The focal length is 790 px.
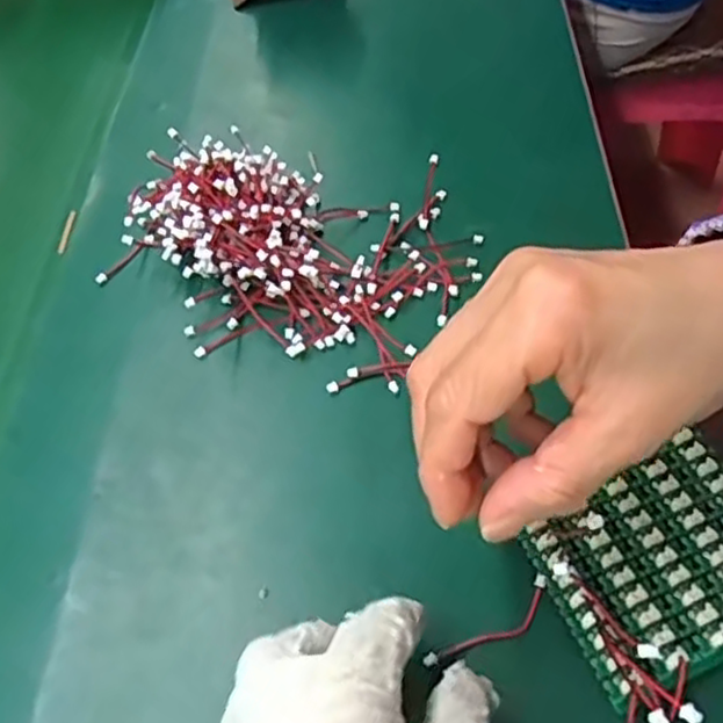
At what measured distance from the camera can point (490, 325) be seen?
0.753 feet

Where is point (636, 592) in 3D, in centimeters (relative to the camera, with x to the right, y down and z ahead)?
(9.8, 8.1, 29.7)

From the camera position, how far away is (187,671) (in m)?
0.305

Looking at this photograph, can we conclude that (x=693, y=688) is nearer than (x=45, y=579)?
Yes

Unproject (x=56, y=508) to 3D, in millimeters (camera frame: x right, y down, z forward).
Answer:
(-130, 62, 342)

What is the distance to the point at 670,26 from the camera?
2.643 feet

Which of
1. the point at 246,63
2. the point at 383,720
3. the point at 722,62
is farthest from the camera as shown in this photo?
the point at 722,62

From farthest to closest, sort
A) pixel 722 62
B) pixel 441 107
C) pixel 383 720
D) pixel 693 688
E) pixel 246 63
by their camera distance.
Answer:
pixel 722 62
pixel 246 63
pixel 441 107
pixel 693 688
pixel 383 720

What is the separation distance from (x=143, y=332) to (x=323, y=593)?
0.155 metres

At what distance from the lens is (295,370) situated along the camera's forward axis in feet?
1.221

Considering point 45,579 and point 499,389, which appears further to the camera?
point 45,579

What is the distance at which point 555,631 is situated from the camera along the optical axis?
30.5cm

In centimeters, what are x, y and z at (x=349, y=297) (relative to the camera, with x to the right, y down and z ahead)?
(-0.6, -3.2, 38.6)

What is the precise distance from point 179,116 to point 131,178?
0.059m

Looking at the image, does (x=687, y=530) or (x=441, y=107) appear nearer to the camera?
(x=687, y=530)

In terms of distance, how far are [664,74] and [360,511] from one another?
29.04 inches

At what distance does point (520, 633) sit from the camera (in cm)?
30.4

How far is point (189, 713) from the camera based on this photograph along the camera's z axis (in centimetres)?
29.6

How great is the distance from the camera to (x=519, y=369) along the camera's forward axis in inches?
8.97

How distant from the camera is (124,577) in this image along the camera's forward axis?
32.7 centimetres

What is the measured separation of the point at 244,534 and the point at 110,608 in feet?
0.189

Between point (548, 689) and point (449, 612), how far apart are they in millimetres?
42

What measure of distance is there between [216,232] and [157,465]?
11.3 centimetres
